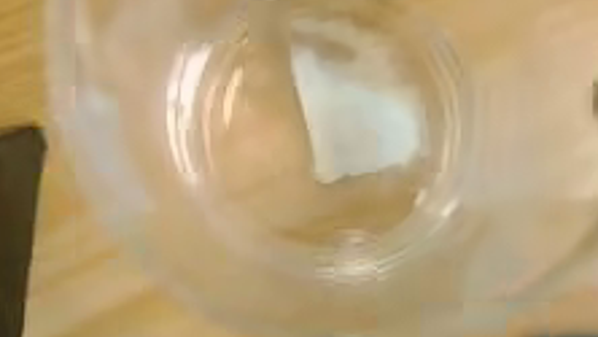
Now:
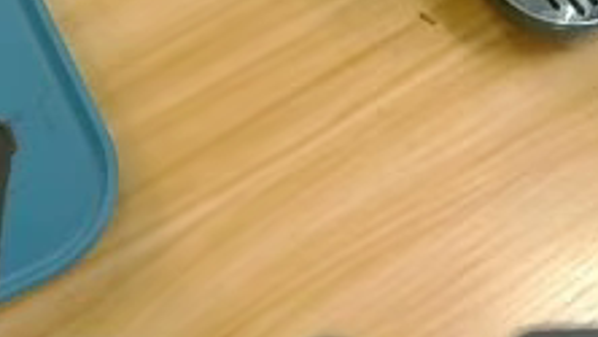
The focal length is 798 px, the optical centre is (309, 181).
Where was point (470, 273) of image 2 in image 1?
out of view
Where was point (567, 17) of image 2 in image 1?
out of view
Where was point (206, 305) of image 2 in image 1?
out of view
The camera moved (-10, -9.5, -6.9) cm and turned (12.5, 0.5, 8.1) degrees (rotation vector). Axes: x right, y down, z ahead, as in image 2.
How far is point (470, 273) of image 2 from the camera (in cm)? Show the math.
Match in image 1: out of view, so can't triangulate
Estimated depth: about 26.4 cm
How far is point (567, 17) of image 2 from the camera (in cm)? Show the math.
Match in image 1: out of view, so can't triangulate
Estimated depth: about 26.4 cm
